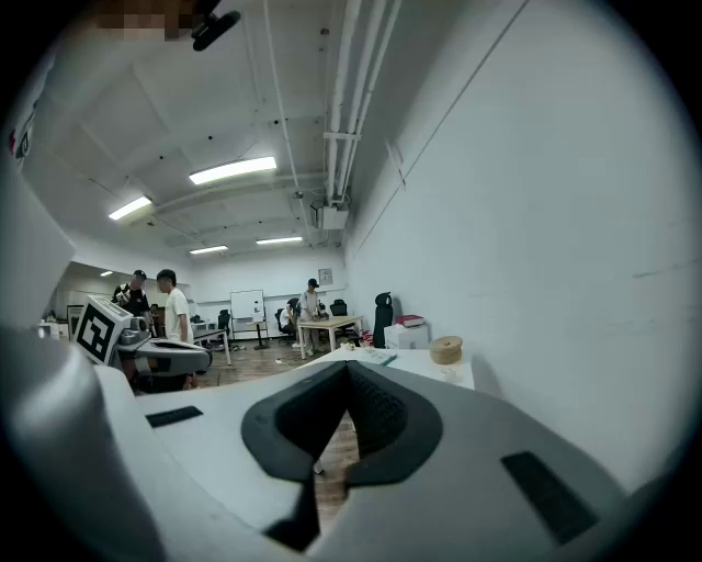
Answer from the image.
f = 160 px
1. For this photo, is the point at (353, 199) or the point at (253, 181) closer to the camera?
point at (253, 181)
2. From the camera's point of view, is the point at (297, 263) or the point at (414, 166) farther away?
point at (297, 263)
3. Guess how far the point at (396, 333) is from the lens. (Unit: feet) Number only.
4.1
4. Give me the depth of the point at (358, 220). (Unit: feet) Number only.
11.0
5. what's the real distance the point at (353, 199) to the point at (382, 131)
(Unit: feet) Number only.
6.0
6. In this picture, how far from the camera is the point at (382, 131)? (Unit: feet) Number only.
5.2
